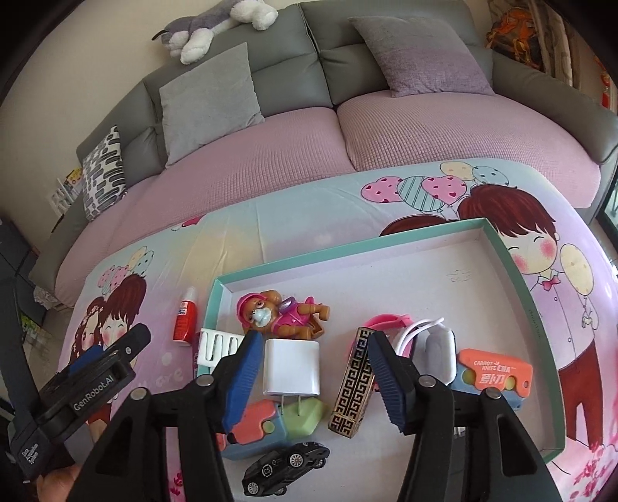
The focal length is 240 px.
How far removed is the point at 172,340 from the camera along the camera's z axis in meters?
0.250

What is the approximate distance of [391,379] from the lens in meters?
0.077

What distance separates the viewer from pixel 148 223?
489mm

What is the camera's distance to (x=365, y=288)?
217 millimetres

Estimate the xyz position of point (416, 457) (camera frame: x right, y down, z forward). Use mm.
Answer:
(26, 46, 42)

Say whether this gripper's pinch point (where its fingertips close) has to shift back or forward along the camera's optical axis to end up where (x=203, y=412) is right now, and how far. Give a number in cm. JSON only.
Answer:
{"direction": "back", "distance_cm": 7.2}

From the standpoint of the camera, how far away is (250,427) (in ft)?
0.498

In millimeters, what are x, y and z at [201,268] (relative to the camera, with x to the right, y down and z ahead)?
(-155, -6, 304)

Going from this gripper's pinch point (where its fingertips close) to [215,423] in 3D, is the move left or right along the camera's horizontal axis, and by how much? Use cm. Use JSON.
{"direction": "left", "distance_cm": 3.2}

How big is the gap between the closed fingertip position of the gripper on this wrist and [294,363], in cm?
4.8

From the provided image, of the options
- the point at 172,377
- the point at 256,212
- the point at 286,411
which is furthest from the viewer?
the point at 256,212

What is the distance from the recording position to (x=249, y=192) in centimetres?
41.9

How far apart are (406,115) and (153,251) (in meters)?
0.609

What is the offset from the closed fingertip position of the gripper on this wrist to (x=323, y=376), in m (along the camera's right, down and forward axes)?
(0.007, 0.048, 0.052)

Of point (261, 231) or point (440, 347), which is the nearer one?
point (440, 347)

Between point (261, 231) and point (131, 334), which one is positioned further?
point (261, 231)

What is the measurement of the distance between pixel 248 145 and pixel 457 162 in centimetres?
50.1

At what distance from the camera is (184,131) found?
0.635 m

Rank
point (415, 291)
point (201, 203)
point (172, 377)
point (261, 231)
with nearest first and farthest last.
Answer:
point (415, 291) → point (172, 377) → point (261, 231) → point (201, 203)

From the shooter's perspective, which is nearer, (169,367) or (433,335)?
(433,335)

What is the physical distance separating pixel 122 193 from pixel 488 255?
1.279 m

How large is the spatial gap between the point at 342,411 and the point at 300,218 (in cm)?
23.3

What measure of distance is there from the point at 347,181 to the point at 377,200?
6.7cm

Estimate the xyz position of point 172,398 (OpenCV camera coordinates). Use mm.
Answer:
(-51, 45, 66)

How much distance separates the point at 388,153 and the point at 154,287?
46.2 cm

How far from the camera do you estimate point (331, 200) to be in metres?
0.307

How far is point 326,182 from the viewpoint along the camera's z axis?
0.340 metres
